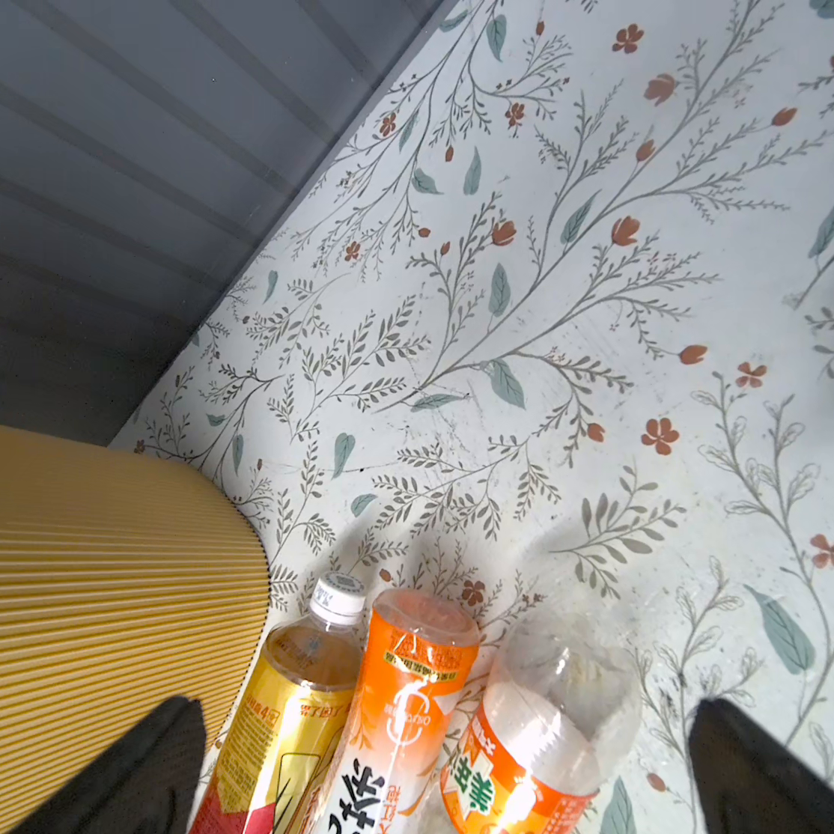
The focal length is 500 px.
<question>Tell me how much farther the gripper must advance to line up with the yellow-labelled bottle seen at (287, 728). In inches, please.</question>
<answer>4.4</answer>
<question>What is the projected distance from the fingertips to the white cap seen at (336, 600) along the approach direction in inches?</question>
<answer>6.0</answer>
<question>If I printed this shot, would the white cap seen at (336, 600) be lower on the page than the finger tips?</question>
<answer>no</answer>
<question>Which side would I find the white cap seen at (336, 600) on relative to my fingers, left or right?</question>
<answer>left</answer>
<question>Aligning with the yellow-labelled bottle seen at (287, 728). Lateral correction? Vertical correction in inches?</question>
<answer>left: 3.2, then down: 6.3</answer>
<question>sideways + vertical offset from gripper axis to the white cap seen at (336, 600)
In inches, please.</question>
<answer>left: 2.4, then down: 4.5</answer>
